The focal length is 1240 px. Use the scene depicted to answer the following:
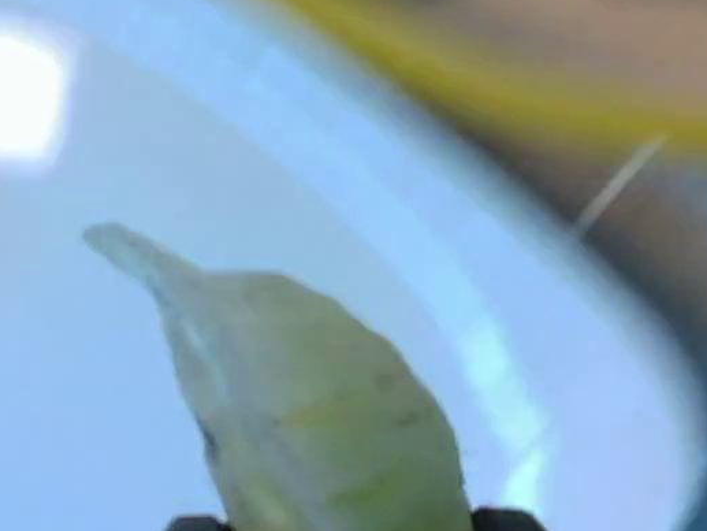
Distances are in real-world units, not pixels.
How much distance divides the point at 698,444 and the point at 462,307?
5.5cm

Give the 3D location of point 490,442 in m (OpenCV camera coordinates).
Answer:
(0.028, 0.036, 0.254)

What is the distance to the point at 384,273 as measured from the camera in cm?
25.3

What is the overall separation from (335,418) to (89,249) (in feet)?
0.556

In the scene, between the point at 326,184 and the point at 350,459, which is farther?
the point at 326,184

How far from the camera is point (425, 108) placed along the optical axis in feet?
0.827

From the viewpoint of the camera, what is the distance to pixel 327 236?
252mm

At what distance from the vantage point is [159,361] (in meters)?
0.259

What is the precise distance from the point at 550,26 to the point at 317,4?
4.3 cm

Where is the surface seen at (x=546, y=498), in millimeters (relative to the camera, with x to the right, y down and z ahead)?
(39, 48, 254)

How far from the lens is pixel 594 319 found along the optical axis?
0.253 m

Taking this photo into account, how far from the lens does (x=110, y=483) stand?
0.862ft

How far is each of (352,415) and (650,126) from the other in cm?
14.1

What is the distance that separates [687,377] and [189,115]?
114 mm

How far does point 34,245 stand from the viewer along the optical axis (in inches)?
10.25

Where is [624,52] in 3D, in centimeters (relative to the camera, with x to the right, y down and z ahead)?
(4.9, -3.8, 22.6)

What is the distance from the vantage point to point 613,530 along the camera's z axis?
10.03 inches

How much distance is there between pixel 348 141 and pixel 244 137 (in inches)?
0.84

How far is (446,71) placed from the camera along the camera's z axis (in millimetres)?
229

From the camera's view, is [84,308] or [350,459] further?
[84,308]

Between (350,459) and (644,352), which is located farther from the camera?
(644,352)
